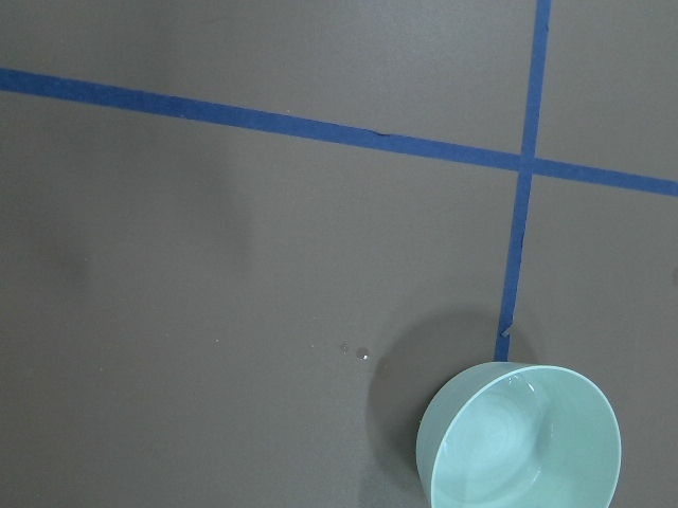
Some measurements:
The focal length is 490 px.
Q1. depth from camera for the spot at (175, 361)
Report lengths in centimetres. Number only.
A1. 25.5

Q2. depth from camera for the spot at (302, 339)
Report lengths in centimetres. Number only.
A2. 27.1

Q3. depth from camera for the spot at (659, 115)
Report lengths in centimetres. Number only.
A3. 31.8

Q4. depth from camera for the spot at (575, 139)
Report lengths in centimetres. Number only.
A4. 30.4

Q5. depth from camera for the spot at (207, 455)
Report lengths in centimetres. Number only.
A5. 26.3

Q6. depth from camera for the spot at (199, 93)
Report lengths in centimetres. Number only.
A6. 24.6

